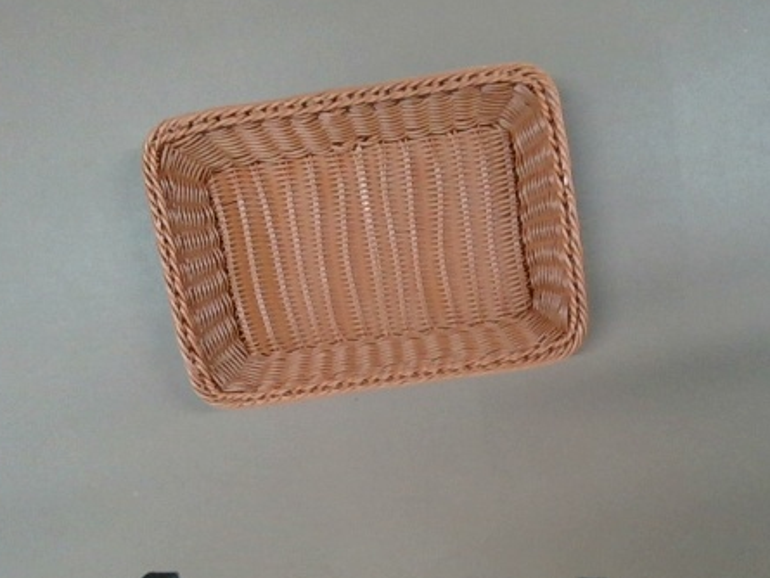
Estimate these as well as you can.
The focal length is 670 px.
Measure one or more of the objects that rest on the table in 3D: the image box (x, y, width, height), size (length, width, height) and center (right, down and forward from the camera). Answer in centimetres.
1. brown wicker basket: [144, 64, 443, 343], [34.1, 24.3, 6.1], [-1.2, -4.0, 59.4] cm

